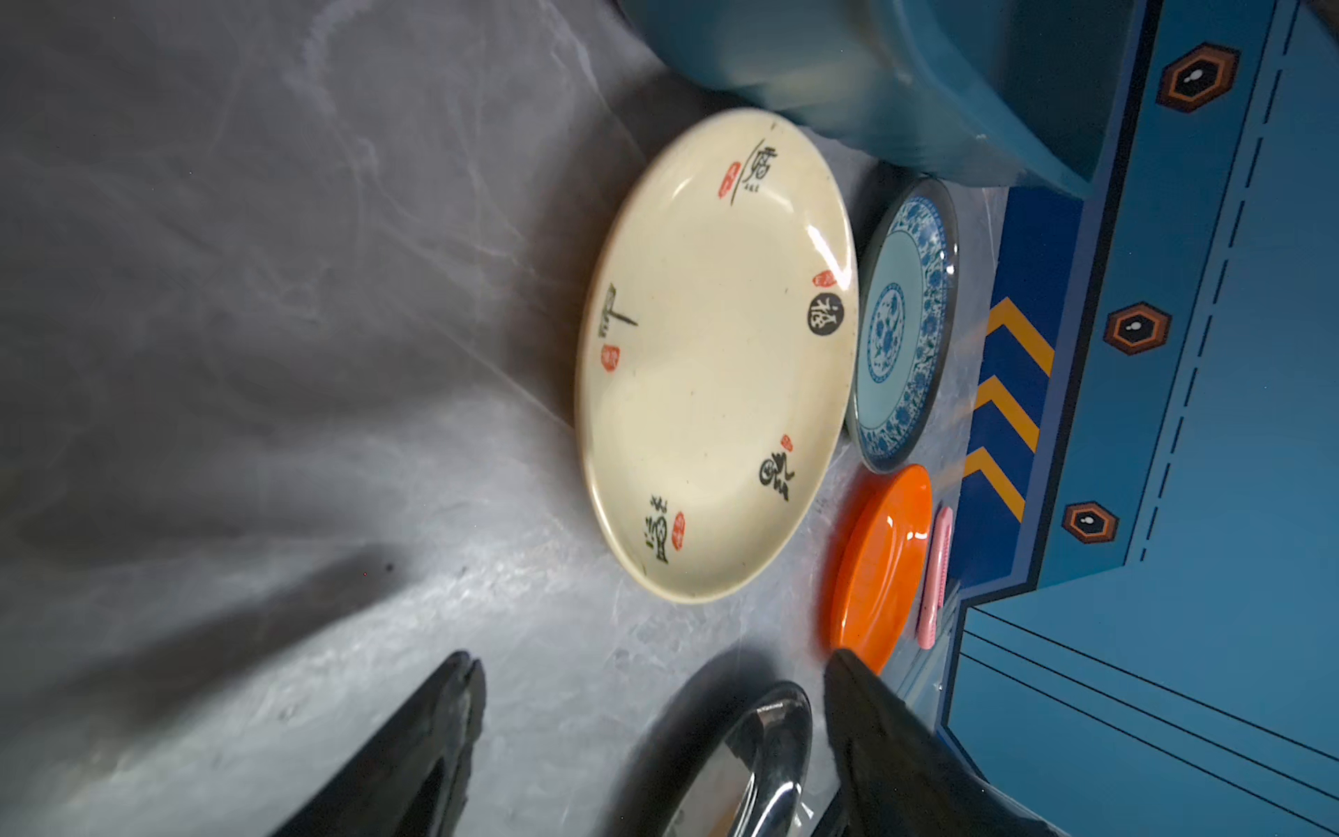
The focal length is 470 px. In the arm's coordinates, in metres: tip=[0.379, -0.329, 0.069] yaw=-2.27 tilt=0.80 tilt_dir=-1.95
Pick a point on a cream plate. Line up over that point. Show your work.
Cream plate: at (722, 318)
Spot straight below the gripper: (516, 575)
Offset right in the picture: about 0.082 m
Offset up in the picture: about 0.062 m
Picture right, in the arm's axes = (cos(yaw), sin(yaw)) = (cos(-2.27), sin(-2.27)) = (-0.644, -0.765)
Picture up, in the arm's axes = (-sin(yaw), cos(yaw)) = (0.765, -0.644)
Move = offset right * picture right + offset up * picture up = 0.082 * (-0.644, -0.765) + 0.062 * (0.765, -0.644) = (-0.005, -0.103) m
New position = tip + move = (0.379, -0.329) + (-0.005, -0.103) = (0.374, -0.432) m
Length of the move = sqrt((-0.005)^2 + (-0.103)^2) = 0.103 m
Lined up before the move (within 0.02 m)? 0.103 >= 0.02, so no
